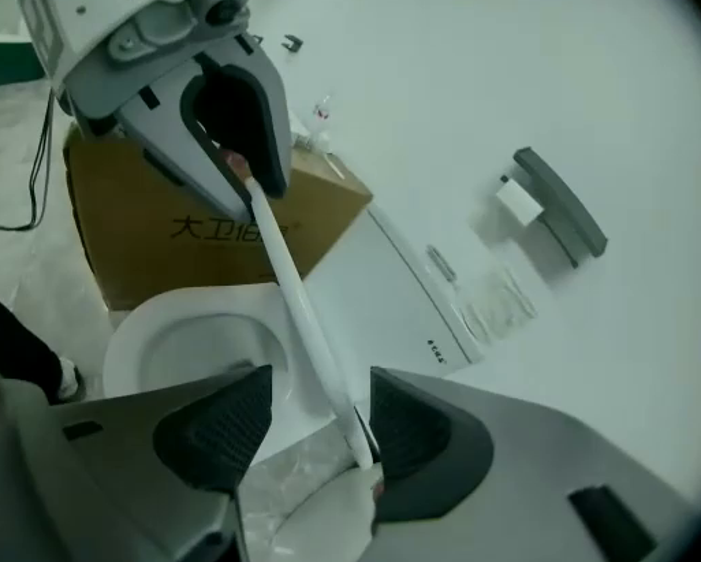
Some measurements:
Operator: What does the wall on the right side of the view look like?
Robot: It's a plain, pale wall with a dark grey curved fixture on it.
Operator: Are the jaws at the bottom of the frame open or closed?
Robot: They're open, with a clear gap between the two fingers.
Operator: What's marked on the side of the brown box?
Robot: Dark Chinese characters
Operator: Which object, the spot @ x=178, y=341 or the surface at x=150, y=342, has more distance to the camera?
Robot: Looks like the spot @ x=178, y=341.
